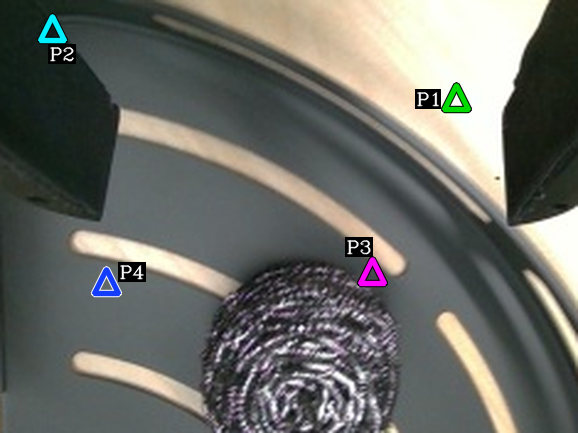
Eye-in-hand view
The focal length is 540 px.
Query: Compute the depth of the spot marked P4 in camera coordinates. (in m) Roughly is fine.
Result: 0.18 m
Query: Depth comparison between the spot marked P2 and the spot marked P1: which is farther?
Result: the spot marked P1
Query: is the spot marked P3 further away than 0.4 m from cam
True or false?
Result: false
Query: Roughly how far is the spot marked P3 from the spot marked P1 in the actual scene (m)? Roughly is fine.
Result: 0.07 m
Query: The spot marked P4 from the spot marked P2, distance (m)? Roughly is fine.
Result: 0.11 m
